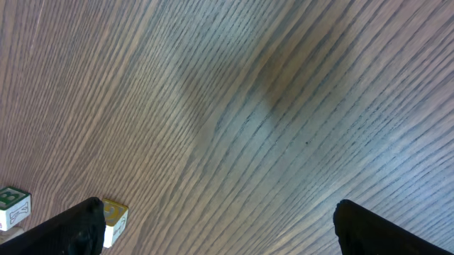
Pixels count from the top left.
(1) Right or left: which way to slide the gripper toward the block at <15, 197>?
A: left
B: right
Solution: A
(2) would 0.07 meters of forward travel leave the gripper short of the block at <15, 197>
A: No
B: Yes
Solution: B
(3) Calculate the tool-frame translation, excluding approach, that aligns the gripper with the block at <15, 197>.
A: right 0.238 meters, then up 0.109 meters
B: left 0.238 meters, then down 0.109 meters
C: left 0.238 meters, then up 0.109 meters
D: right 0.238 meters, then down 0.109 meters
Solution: B
